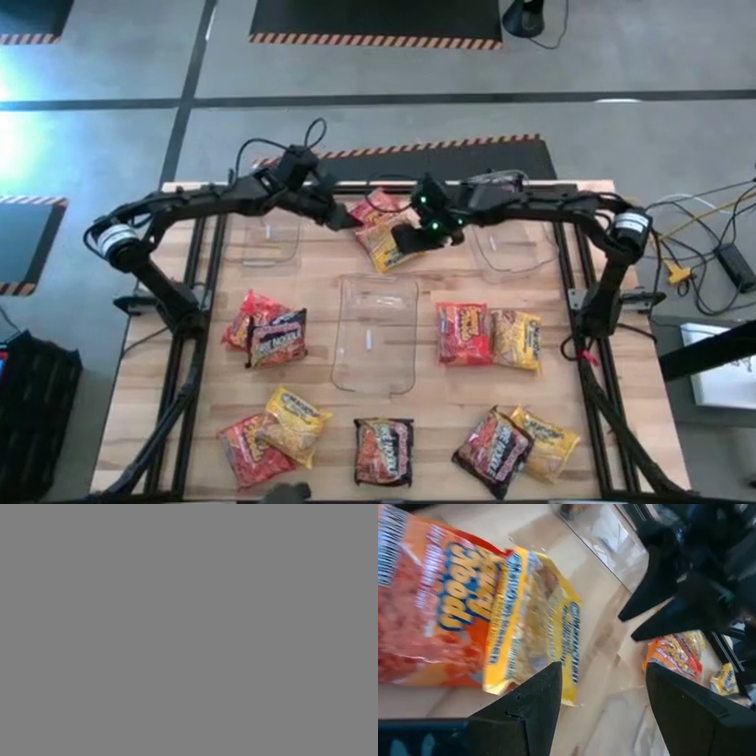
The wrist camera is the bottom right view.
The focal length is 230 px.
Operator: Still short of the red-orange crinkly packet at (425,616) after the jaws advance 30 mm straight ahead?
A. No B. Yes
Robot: B.
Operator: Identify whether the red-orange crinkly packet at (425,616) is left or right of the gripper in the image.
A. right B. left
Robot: B.
